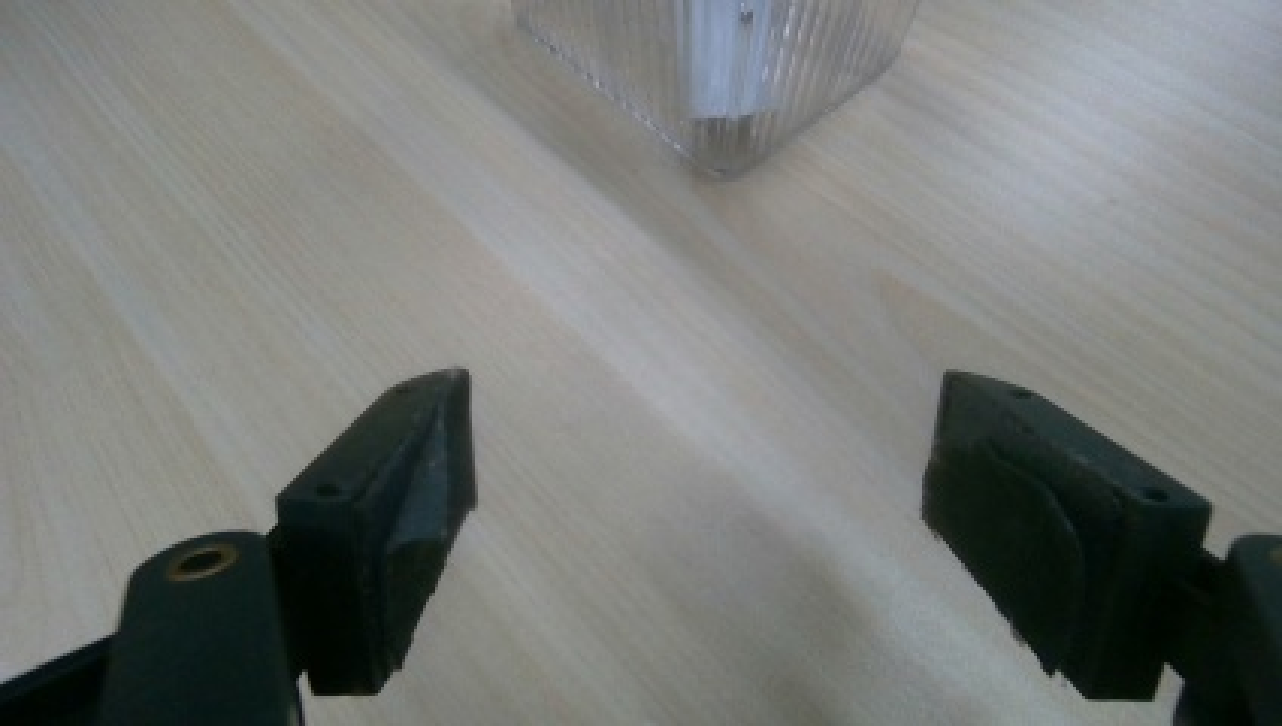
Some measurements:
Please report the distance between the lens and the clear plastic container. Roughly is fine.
152 millimeters.
